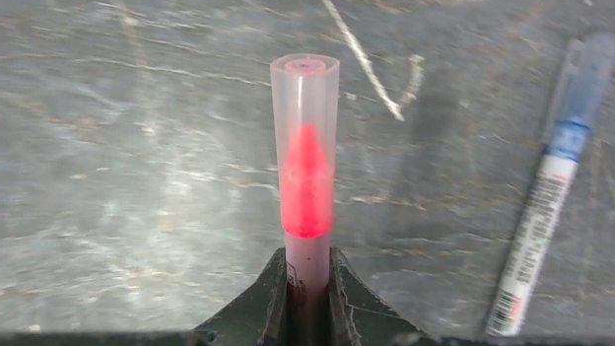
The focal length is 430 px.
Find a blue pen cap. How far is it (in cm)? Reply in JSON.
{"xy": [587, 86], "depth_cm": 15.0}
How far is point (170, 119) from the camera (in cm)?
17.5
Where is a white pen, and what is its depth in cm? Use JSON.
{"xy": [590, 56], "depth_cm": 15.1}
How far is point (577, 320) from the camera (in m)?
0.168
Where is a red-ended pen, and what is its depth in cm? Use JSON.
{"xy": [303, 73], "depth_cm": 7.8}
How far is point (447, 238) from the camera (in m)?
0.169
